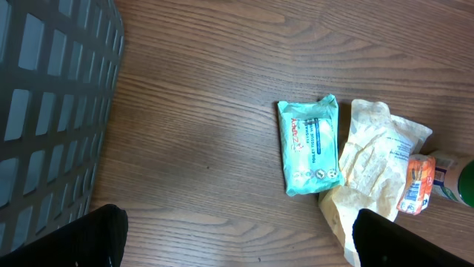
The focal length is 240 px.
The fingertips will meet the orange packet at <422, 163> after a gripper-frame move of 23.8 centimetres right, 9.7 centimetres down and 18.9 centimetres forward.
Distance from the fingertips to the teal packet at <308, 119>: 23.5 centimetres.
